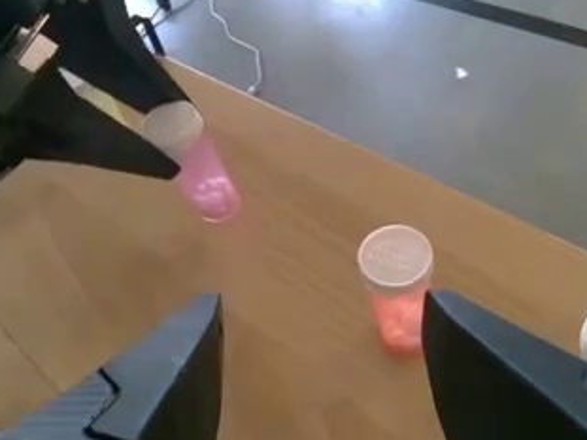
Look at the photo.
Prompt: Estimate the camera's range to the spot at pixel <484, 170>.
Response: 155.4cm

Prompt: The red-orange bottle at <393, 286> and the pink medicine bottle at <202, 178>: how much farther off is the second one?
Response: 8.6cm

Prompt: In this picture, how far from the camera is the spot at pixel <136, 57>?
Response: 28.3cm

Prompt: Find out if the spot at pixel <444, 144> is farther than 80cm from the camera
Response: Yes

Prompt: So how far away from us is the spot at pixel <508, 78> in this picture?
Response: 173.0cm

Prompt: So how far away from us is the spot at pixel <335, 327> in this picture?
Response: 27.2cm

